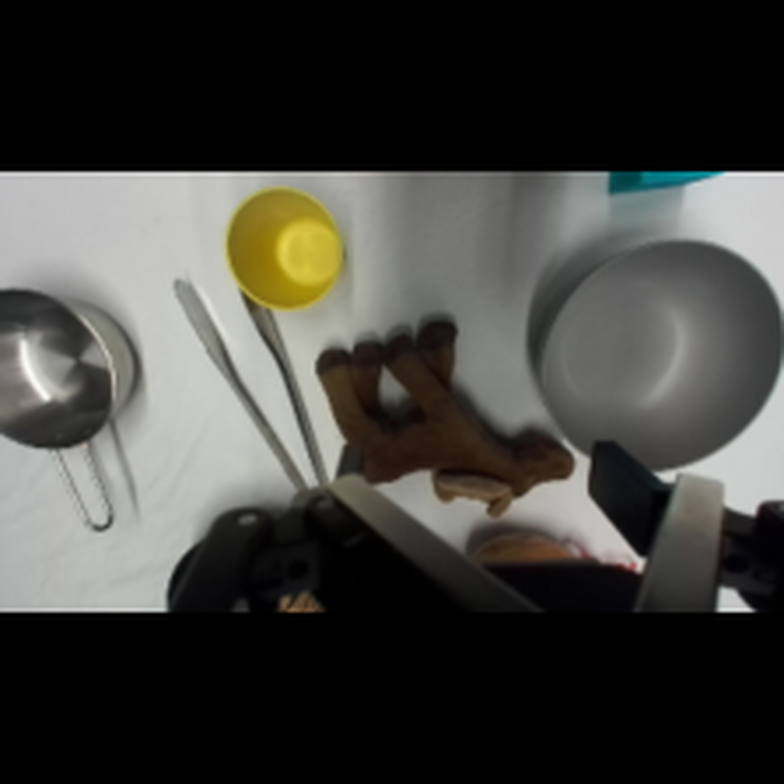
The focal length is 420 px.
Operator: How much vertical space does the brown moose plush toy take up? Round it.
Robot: It's 0.05 metres tall.
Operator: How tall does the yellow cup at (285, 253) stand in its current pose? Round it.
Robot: It's 0.07 metres tall.
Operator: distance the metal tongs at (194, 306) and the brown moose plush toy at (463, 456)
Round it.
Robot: Approximately 0.26 metres.
